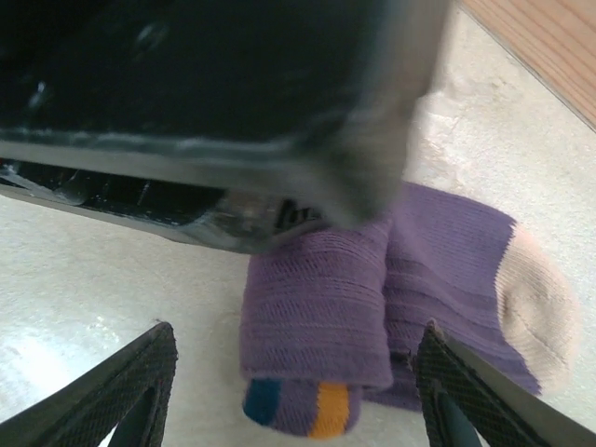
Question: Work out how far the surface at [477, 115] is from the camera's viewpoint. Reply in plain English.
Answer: About 19cm.

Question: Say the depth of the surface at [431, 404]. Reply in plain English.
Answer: About 8cm from the camera.

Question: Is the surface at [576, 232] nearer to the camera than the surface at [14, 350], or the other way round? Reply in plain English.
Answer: The surface at [14, 350] is nearer.

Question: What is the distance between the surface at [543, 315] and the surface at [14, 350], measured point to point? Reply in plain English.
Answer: Looks like 21cm.

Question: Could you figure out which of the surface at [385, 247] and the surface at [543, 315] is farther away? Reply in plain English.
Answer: The farther one is the surface at [543, 315].

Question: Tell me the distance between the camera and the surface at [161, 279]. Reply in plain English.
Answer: 14cm from the camera.

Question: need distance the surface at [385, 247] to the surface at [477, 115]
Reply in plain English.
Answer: The distance is about 11cm.

